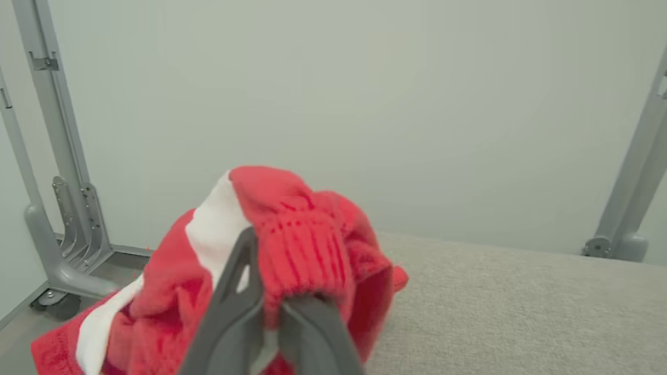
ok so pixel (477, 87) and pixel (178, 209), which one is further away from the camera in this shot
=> pixel (178, 209)
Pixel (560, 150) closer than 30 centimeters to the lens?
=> nope
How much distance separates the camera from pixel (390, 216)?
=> 77.9 centimeters
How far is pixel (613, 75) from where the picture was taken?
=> 64.8 centimeters
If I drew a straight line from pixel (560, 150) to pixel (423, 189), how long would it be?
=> 20.3 centimeters
